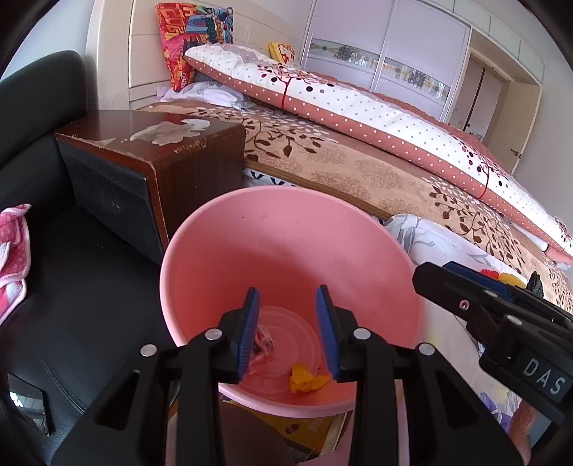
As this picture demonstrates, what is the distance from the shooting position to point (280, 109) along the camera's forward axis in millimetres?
587

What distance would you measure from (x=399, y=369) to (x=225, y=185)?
1.038 ft

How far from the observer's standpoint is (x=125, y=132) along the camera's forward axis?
0.767ft

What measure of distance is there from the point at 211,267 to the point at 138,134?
0.21 m

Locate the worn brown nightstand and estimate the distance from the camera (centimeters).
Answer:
[157, 151], 19.5 centimeters

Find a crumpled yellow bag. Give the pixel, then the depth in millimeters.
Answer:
(307, 381), 224 millimeters

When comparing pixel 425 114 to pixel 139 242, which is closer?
pixel 139 242

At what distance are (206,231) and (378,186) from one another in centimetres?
30.6

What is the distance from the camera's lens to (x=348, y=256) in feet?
0.85

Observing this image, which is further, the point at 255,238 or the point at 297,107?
the point at 297,107

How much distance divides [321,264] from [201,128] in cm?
24.7

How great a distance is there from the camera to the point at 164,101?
0.57 m

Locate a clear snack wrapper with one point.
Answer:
(263, 342)

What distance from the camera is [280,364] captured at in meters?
0.26

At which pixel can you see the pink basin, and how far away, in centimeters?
(290,229), 27.4 centimeters

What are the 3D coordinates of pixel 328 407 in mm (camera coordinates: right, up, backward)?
(23, -95, -94)

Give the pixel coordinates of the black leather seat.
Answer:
(82,272)

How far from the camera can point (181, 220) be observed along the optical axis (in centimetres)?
24.9

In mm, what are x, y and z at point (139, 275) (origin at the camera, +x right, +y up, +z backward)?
(-235, -61, -289)

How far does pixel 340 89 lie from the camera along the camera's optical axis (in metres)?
0.46

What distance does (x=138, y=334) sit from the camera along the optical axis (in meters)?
0.23

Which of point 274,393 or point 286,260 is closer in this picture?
point 274,393
